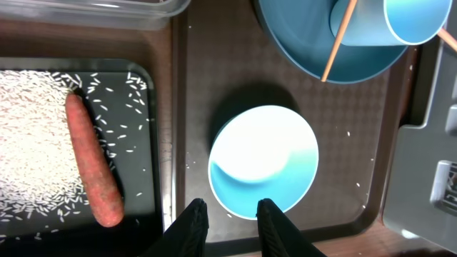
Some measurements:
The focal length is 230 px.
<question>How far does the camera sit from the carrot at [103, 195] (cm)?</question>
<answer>21.6 cm</answer>
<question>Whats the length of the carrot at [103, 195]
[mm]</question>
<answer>130 mm</answer>
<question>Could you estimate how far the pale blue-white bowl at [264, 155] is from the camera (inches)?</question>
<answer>10.9 in</answer>
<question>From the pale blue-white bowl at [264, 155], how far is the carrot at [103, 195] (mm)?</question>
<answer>174 mm</answer>
